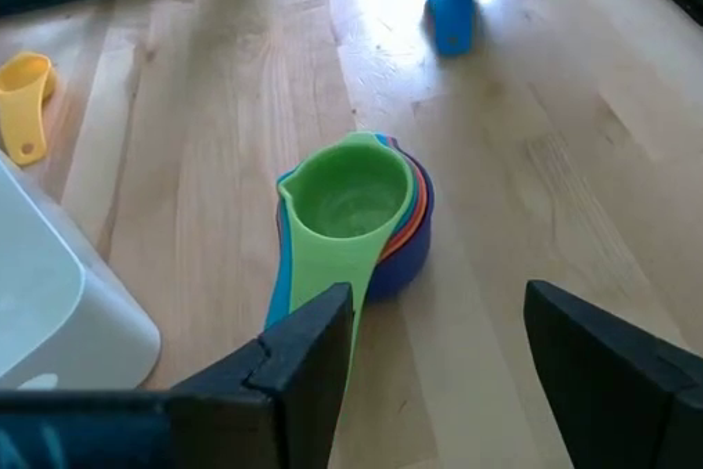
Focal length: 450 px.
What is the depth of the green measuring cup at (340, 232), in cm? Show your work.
Physical size ≈ 5.2 cm
Endpoints: (285, 211), (381, 248)
Size in pixels = √((381 − 285)² + (248 − 211)²) = 103 px
Distance from the camera = focal length × physical size ÷ size in pixels = 450 × 5.2 ÷ 103 = 22.7 cm
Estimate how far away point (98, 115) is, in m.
0.393
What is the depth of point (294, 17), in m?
0.445
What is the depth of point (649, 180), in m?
0.289
